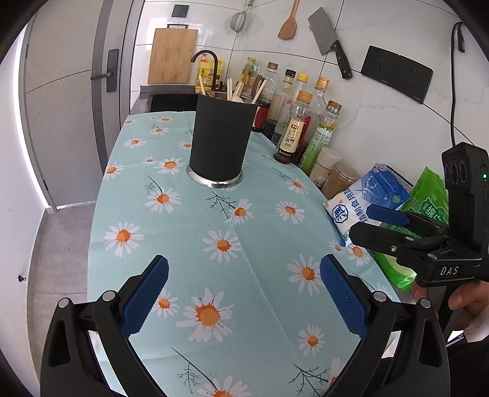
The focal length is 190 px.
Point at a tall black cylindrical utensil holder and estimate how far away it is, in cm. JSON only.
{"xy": [221, 139], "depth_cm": 29.8}
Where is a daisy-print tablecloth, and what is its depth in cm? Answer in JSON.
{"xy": [189, 244], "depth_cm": 25.0}
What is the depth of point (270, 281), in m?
0.237
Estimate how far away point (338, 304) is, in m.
0.081
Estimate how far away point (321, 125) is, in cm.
40.0
